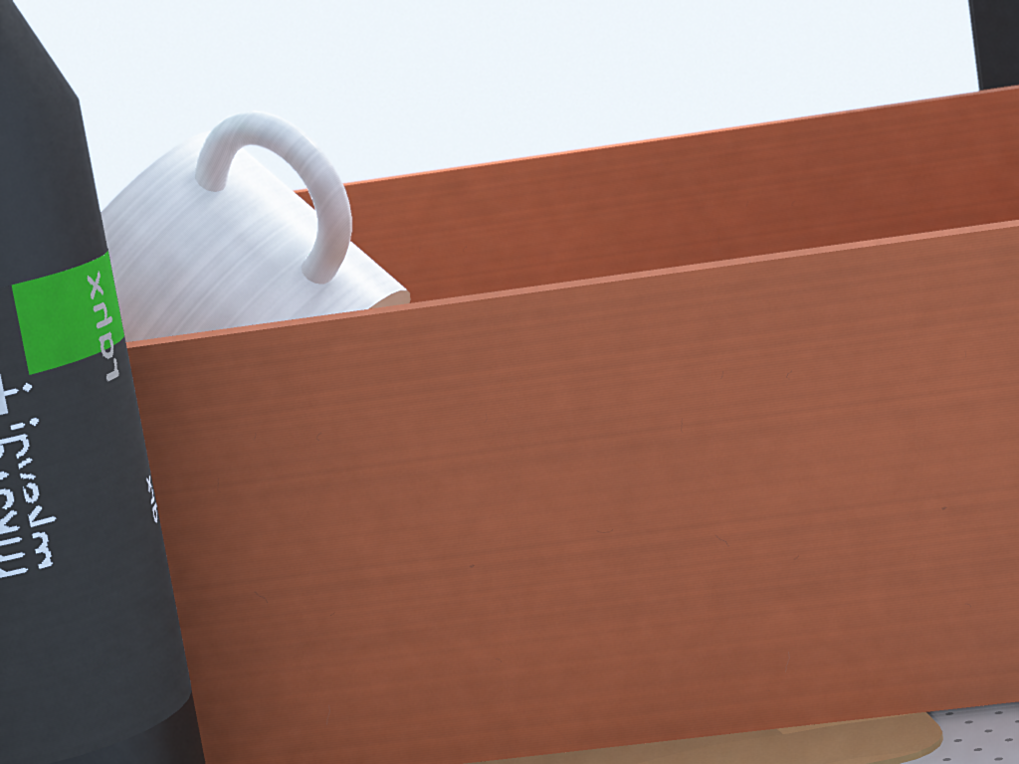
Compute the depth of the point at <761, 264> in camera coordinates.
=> 635 mm
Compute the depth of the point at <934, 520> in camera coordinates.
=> 644 mm
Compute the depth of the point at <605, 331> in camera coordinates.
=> 643 mm
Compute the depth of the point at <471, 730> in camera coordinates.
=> 670 mm
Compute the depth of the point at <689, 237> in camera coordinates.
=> 930 mm
